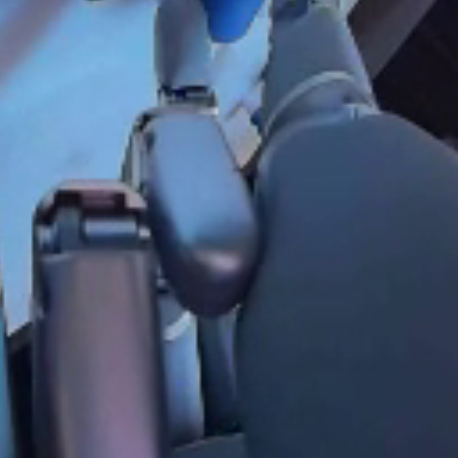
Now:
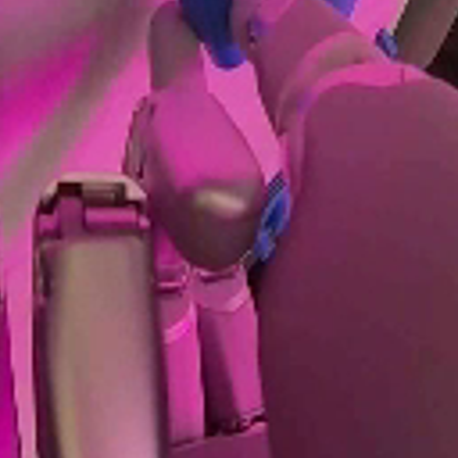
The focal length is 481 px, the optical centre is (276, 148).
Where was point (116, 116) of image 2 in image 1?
out of view
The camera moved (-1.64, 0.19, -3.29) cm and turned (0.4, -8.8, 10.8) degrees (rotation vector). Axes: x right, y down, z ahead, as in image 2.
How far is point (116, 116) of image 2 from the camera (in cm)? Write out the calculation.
In image 1: out of view, so can't triangulate
Estimated depth: about 15.4 cm
